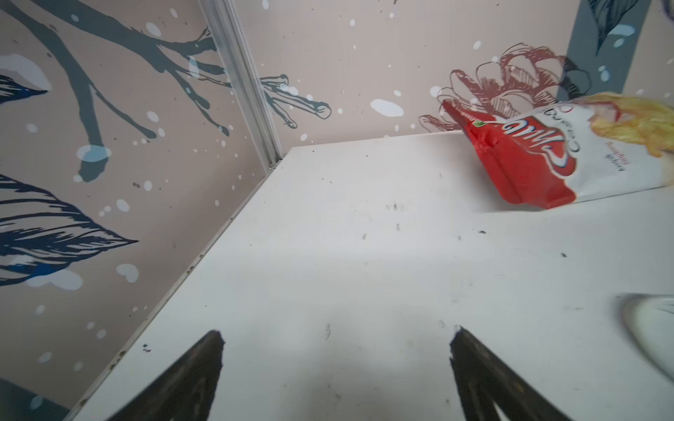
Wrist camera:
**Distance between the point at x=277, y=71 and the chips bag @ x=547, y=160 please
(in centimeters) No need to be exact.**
I'd say 46 centimeters.

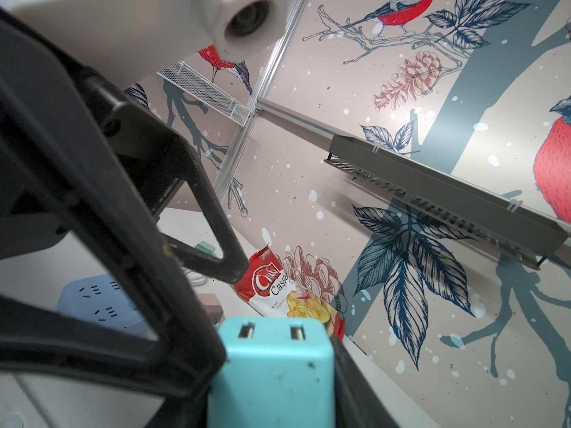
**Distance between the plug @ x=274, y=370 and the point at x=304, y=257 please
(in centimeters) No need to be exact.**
I'd say 67 centimeters.

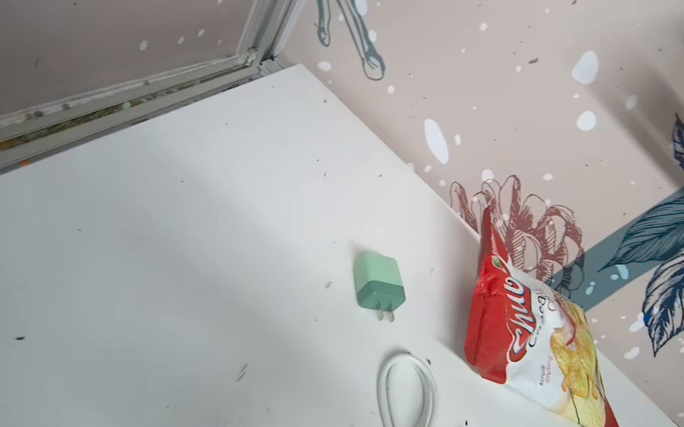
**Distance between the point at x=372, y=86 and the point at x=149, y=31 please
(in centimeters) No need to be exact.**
I'd say 27 centimeters.

